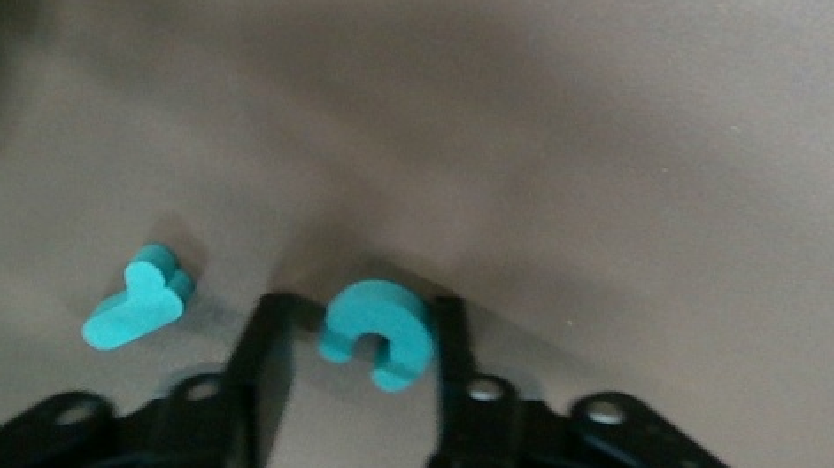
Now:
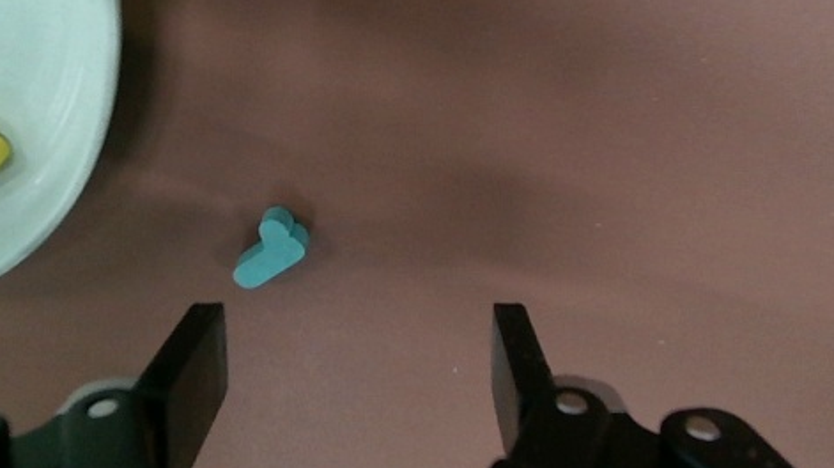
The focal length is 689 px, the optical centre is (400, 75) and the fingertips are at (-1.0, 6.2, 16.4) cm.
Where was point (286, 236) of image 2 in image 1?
[160, 286]
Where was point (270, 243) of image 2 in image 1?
[137, 294]
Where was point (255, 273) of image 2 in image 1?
[112, 331]
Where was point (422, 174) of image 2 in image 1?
[353, 227]
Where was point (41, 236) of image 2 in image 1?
out of view
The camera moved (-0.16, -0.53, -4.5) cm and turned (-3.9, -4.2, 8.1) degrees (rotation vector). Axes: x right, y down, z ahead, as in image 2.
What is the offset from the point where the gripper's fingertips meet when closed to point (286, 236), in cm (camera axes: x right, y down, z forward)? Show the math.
Same point in image 1: (160, 286)
Lens distortion: small
Corrected for the turn = (160, 286) rotated by (3.9, 4.2, -8.1) degrees = (247, 259)
Disparity in x = 247 - 286 = -39 px
Pixels from centre = 247 - 400 = -153 px
Depth = (focal length × move right - pixels from centre × move ahead) / disparity = (689 × (-0.16) - (-153) × (-4.5)) / (-39) = (-110.24 - 688.5) / (-39) = -798.74 / (-39) = 20.5 cm
Right of the camera = (x - centre x) × depth / focal length = (286 - 400) × 20.5 / 689 = -3.4 cm
Down from the camera = (y - centre y) × depth / focal length = (236 - 75) × 20.5 / 689 = 4.8 cm
From the fingertips = (right, down, depth) - fingertips = (-3.4, 4.8, 20.5) - (-1.0, 6.2, 16.4) = (-2.4, -1.4, 4.1) cm
Between the fingers? no
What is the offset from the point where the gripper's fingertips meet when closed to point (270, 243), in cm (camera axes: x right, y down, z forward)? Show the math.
Same point in image 1: (137, 294)
Lens distortion: small
Corrected for the turn = (137, 294) rotated by (3.9, 4.2, -8.1) degrees = (226, 269)
Disparity in x = 226 - 270 = -44 px
Pixels from centre = 226 - 400 = -174 px
Depth = (focal length × move right - pixels from centre × move ahead) / disparity = (689 × (-0.16) - (-174) × (-4.5)) / (-44) = (-110.24 - 783) / (-44) = -893.24 / (-44) = 20.3 cm
Right of the camera = (x - centre x) × depth / focal length = (270 - 400) × 20.3 / 689 = -3.8 cm
Down from the camera = (y - centre y) × depth / focal length = (243 - 75) × 20.3 / 689 = 4.9 cm
From the fingertips = (right, down, depth) - fingertips = (-3.8, 4.9, 20.3) - (-1.0, 6.2, 16.4) = (-2.8, -1.3, 3.9) cm
Between the fingers? no
